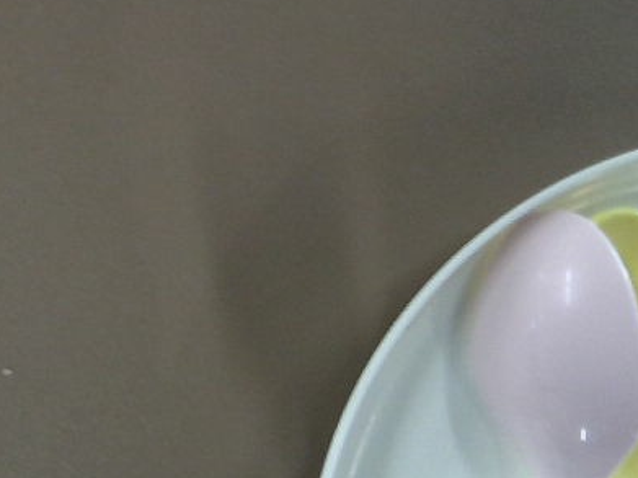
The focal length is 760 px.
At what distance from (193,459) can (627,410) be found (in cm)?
9.1

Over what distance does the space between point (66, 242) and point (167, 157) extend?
27 mm

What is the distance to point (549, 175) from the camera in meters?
0.166

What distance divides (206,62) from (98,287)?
0.051 metres

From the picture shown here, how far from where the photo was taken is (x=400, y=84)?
157 millimetres

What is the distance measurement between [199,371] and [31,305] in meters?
0.037

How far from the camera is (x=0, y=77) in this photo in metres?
0.143

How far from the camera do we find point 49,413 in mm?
155

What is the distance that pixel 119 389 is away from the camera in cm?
15.6

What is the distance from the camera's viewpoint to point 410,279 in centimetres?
16.4

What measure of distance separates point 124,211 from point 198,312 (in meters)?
0.026

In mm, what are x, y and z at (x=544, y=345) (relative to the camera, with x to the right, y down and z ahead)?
(46, 21, 160)

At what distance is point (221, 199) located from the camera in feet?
0.506

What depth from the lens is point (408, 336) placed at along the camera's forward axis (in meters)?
0.161

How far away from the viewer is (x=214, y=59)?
0.492 feet

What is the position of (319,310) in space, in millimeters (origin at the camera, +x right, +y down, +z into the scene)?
(0, 15, 161)

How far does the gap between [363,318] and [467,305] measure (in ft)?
0.072

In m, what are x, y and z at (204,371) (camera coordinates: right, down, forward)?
(-0.024, 0.028, 0.159)
